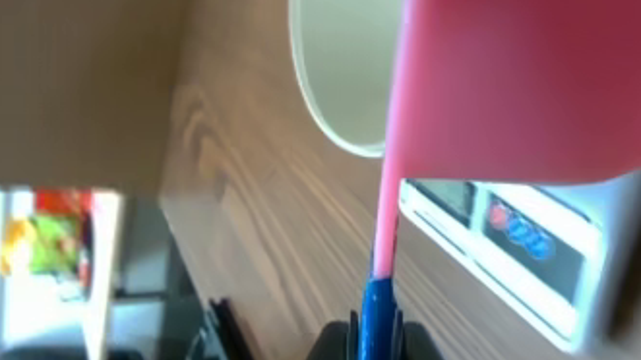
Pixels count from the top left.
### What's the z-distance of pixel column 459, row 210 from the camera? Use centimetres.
31.8 centimetres.

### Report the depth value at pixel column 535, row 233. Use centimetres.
26.8 centimetres.

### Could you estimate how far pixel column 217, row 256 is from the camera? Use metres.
0.769 metres.

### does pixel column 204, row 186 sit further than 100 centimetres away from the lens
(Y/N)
N.

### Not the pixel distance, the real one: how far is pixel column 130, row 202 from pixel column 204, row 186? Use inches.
69.0 inches.

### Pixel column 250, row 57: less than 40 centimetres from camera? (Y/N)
N.

